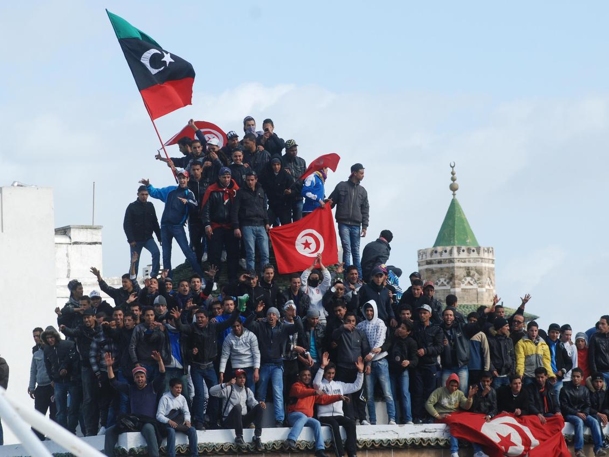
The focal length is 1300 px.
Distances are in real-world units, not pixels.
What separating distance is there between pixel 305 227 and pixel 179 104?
3919 millimetres

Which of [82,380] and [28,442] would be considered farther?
[82,380]

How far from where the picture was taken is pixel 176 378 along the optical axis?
19.0 m

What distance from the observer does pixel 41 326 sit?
32198mm

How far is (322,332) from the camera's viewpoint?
20295mm

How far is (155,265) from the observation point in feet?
75.8

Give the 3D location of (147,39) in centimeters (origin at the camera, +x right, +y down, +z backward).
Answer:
(-304, -367, -2530)

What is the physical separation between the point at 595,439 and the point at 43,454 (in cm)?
1179

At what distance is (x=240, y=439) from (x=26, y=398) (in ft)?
43.3

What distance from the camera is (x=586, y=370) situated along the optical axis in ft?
70.2

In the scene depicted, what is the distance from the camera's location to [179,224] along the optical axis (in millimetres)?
22619

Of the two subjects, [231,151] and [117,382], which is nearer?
[117,382]

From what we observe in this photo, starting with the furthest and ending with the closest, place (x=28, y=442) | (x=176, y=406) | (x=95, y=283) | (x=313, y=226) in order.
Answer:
1. (x=95, y=283)
2. (x=313, y=226)
3. (x=176, y=406)
4. (x=28, y=442)

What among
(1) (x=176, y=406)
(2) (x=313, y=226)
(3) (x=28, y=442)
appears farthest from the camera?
(2) (x=313, y=226)

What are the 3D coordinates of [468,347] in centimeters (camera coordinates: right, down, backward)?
(257, 186, -2036)

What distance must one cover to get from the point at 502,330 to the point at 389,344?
6.18 ft

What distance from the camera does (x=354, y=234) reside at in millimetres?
23132

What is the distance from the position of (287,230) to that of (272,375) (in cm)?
395

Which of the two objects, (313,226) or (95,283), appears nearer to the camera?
(313,226)

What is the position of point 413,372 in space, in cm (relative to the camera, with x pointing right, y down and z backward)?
(170, 225, -2028)

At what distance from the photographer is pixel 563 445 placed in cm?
2036

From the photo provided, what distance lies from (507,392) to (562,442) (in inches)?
45.4

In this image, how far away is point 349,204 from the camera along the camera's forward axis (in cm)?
2285
